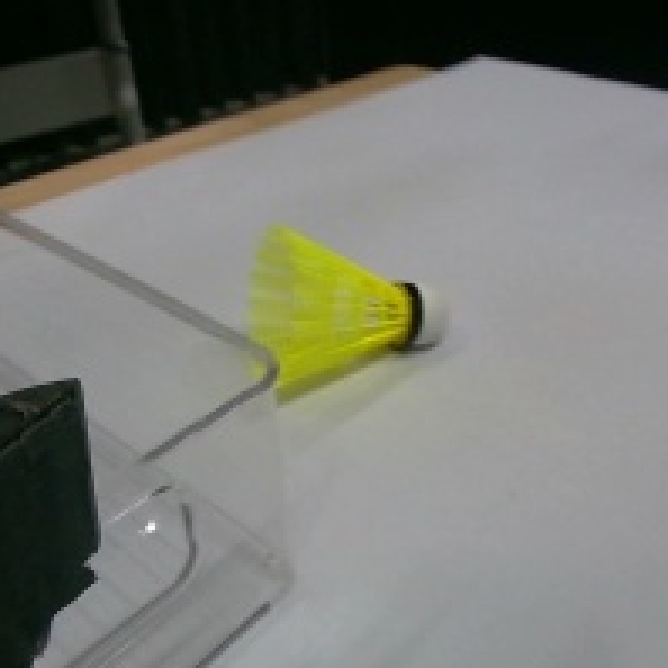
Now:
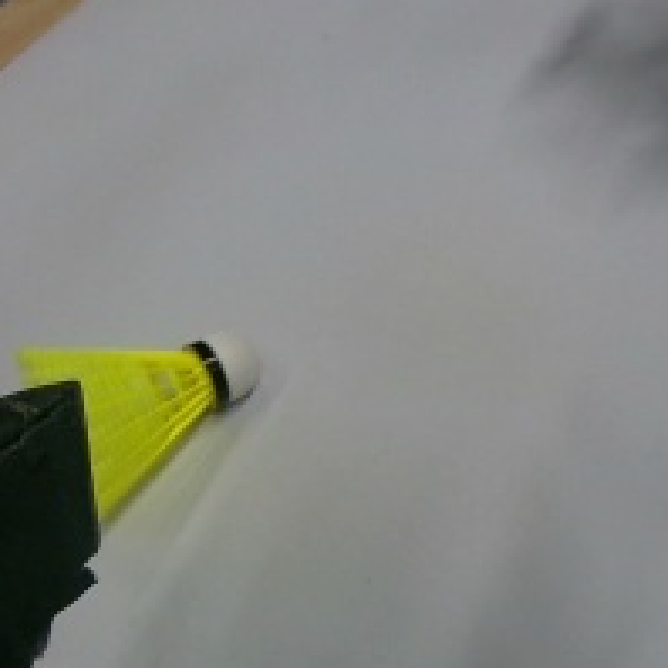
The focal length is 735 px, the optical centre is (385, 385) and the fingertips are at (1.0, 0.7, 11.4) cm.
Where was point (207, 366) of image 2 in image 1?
[411, 303]
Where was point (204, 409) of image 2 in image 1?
[392, 342]
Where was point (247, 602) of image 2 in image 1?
[395, 483]
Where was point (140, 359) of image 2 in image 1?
[363, 277]
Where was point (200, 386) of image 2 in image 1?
[399, 322]
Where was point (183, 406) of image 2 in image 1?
[380, 332]
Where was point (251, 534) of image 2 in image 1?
[409, 438]
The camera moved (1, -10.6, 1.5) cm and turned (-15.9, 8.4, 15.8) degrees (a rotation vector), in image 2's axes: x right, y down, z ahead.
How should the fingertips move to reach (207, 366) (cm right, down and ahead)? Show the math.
Match in image 1: (411, 303)
Lens distortion: small
With the camera's turn undone = (411, 303) rotated by (15.9, -8.4, -15.8) degrees = (246, 96)
Disparity in y = 96 - 366 = -270 px
Pixels from centre = 96 - 385 = -289 px
Depth = (focal length · move down - pixels from centre · move ahead) / disparity = (735 · (-10.6) - (-289) · 1.5) / (-270) = (-7791 - (-433.5)) / (-270) = -7357.5 / (-270) = 27.2 cm
Right of the camera = (x - centre x) · depth / focal length = (207 - 385) · 27.2 / 735 = -6.6 cm
Down from the camera = (y - centre y) · depth / focal length = (366 - 385) · 27.2 / 735 = -0.7 cm
From the fingertips = (right, down, depth) - fingertips = (-6.6, -0.7, 27.2) - (1.0, 0.7, 11.4) = (-7.6, -1.4, 15.8) cm
Would closing now pinch that exact spot? no
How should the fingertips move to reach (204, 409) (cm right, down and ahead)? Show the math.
Match in image 1: (392, 342)
Lens distortion: small
With the camera's turn undone = (392, 342) rotated by (15.9, -8.4, -15.8) degrees = (239, 144)
Disparity in y = 144 - 409 = -265 px
Pixels from centre = 144 - 385 = -241 px
Depth = (focal length · move down - pixels from centre · move ahead) / disparity = (735 · (-10.6) - (-241) · 1.5) / (-265) = (-7791 - (-361.5)) / (-265) = -7429.5 / (-265) = 28.0 cm
Right of the camera = (x - centre x) · depth / focal length = (204 - 385) · 28.0 / 735 = -6.9 cm
Down from the camera = (y - centre y) · depth / focal length = (409 - 385) · 28.0 / 735 = 0.9 cm
From the fingertips = (right, down, depth) - fingertips = (-6.9, 0.9, 28.0) - (1.0, 0.7, 11.4) = (-7.9, 0.2, 16.6) cm
Would closing now pinch that exact spot? no
